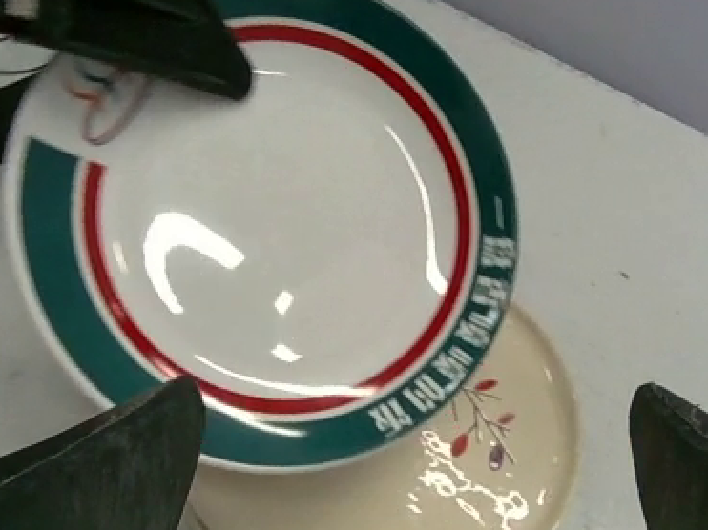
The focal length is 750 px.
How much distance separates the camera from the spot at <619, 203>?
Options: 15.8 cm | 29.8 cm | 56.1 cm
56.1 cm
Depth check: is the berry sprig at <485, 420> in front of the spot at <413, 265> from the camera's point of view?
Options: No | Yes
No
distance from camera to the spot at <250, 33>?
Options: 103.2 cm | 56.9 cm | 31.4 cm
31.4 cm
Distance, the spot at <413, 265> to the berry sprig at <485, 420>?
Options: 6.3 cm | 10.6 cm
10.6 cm
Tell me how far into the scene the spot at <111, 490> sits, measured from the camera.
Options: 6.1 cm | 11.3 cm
11.3 cm
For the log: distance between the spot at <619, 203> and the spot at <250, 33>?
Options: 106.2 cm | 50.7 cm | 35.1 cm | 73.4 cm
35.1 cm
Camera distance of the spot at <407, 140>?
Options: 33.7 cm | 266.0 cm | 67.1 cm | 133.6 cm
33.7 cm
